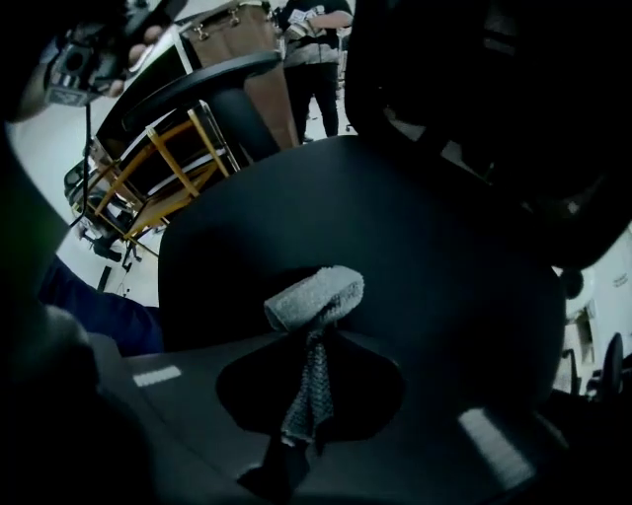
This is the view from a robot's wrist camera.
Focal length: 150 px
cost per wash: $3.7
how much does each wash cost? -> each wash costs $3.7.
Is pixel [207, 204] or is the cloth at [319, 293] the farther one from the camera? -> pixel [207, 204]
Which is closer: pixel [281, 162], pixel [323, 329]? -> pixel [323, 329]
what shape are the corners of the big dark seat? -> they're rounded.
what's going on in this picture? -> a wide, dim view of a dark chair seat with a grey cloth in front of the gripper, with a wooden chair and a person standing in the background.
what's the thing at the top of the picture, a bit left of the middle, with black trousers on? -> it's a person standing up.
When you look at this picture and think about how far things are from the camera, which would you say is nearer, pixel [207, 203] or pixel [288, 297]? -> pixel [288, 297]
